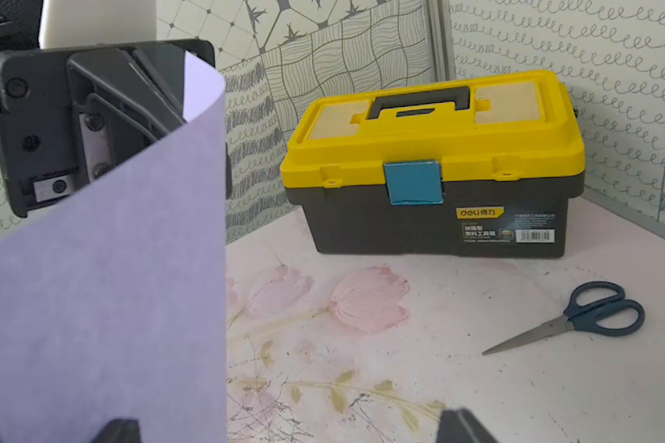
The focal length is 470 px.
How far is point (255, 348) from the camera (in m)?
0.602
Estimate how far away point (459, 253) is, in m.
0.627
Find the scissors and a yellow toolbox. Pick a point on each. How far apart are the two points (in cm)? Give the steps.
Scissors: at (584, 315), depth ≈ 50.4 cm
Yellow toolbox: at (445, 168), depth ≈ 54.6 cm
Offset across the image ≈ 20.1 cm
Depth offset = 54.6 − 50.4 = 4.2 cm
Total distance = √(offset across the image² + depth offset²) = √(20.1² + 4.2²) = 20.5 cm
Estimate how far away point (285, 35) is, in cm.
76.7
